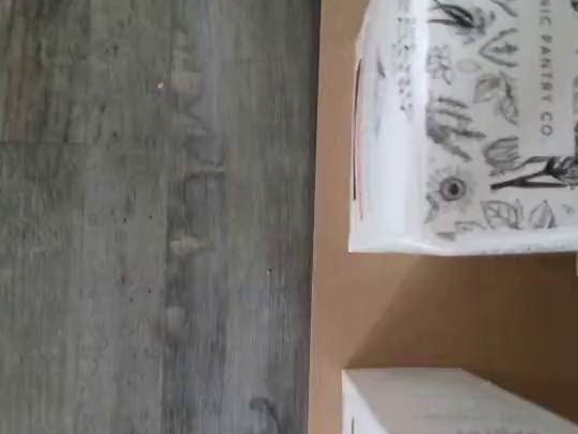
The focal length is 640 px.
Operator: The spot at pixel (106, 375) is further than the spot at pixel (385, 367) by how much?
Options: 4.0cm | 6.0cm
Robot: 6.0cm
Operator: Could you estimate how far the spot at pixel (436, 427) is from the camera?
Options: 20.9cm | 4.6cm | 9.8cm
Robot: 20.9cm
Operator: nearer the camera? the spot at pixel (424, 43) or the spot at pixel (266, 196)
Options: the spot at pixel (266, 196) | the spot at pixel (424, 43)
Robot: the spot at pixel (424, 43)
